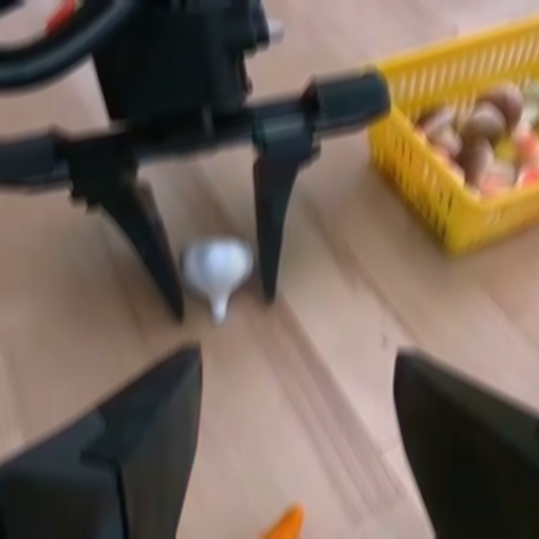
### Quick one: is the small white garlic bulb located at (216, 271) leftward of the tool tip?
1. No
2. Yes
2

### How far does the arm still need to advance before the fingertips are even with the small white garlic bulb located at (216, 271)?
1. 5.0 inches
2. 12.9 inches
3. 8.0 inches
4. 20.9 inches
1

